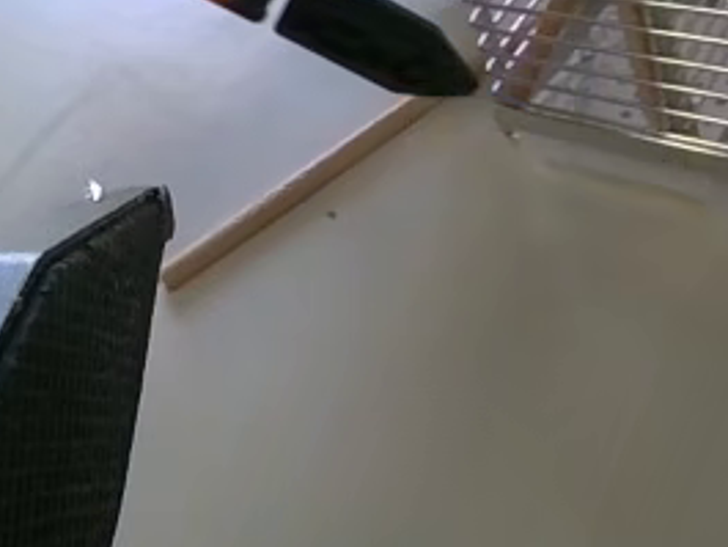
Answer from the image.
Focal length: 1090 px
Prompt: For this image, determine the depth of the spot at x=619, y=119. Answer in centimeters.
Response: 36.3

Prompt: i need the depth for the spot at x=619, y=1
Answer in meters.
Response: 0.323

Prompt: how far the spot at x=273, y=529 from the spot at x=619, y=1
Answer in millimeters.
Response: 185

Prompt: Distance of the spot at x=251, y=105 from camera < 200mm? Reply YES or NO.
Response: NO

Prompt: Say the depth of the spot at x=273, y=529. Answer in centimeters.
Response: 30.9

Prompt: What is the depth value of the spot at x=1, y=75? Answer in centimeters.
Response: 50.8

